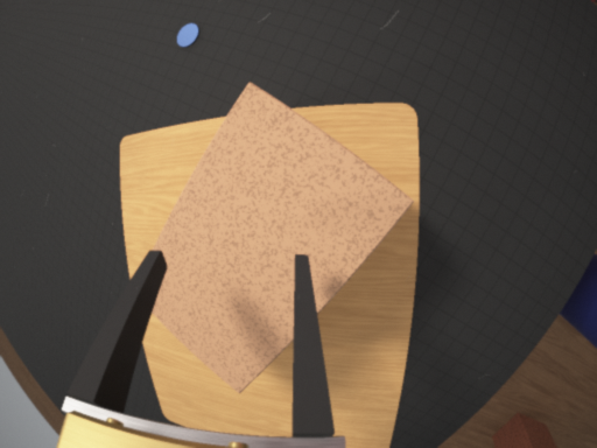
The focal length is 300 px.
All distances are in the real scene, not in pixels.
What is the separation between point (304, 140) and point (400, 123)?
7.7 cm

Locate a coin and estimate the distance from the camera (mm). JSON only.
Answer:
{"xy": [188, 35], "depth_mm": 204}

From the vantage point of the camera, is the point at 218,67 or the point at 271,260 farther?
the point at 218,67

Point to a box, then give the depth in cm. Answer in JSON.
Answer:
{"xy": [258, 230], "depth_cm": 14.7}

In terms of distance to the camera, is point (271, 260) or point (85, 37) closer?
point (271, 260)

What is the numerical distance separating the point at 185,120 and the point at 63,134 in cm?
19.5

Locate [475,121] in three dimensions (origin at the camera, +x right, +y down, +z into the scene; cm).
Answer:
(11.2, -6.5, 16.1)

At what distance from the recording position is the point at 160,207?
0.23 m

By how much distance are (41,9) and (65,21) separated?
138 mm

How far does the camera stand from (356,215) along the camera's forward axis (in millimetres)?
133

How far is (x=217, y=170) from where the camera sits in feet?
0.49

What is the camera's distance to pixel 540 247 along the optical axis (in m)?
0.16

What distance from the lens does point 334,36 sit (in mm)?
177

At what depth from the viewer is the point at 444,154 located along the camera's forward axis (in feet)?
0.56

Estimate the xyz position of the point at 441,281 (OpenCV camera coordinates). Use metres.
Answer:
(0.094, 0.038, 0.181)

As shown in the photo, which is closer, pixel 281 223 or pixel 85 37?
pixel 281 223

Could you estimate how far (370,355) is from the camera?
7.92 inches

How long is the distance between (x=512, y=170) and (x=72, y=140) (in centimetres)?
40.8

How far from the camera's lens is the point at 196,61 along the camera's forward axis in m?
0.21
